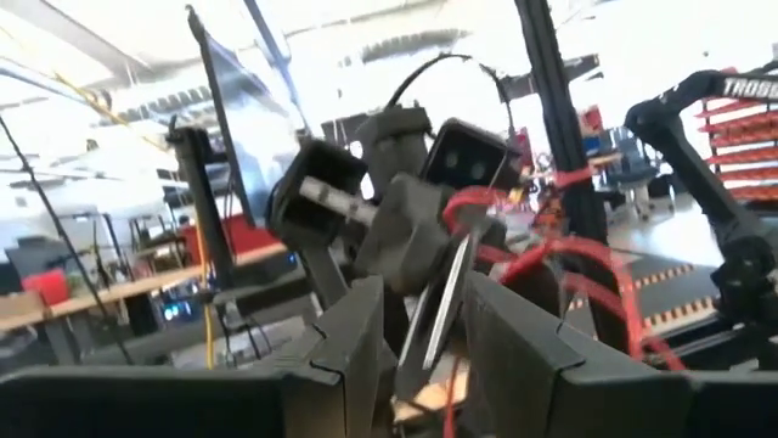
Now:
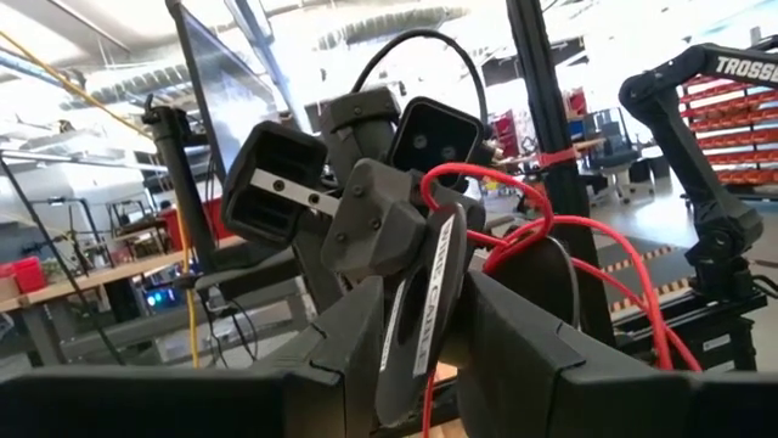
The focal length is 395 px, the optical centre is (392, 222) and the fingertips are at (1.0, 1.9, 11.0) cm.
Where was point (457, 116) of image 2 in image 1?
[485, 140]
